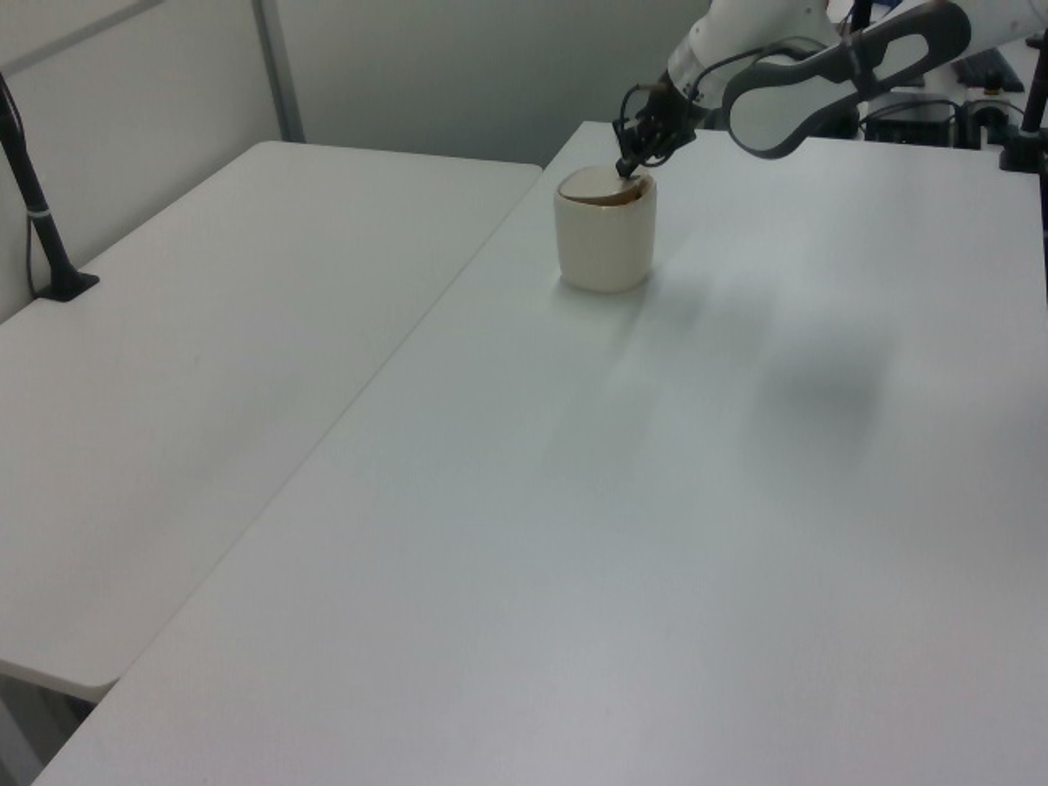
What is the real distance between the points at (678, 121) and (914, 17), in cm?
33.4
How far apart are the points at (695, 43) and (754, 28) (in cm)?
8.0
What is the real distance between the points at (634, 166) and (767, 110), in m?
0.316
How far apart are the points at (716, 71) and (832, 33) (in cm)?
12.9
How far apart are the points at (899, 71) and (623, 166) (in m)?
0.433
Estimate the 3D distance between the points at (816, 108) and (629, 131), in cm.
29.2
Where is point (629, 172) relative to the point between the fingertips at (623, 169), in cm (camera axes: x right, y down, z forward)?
0.8, 0.6, -0.8
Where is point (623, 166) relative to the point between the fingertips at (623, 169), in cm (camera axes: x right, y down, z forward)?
-0.2, 0.1, -2.3
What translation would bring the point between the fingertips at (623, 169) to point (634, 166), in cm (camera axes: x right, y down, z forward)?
1.3, 0.0, -2.1
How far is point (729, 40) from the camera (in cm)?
109.4
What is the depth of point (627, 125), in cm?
124.3
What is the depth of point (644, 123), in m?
1.234
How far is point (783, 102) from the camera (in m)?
1.018
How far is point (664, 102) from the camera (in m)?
1.202
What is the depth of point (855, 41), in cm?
96.4
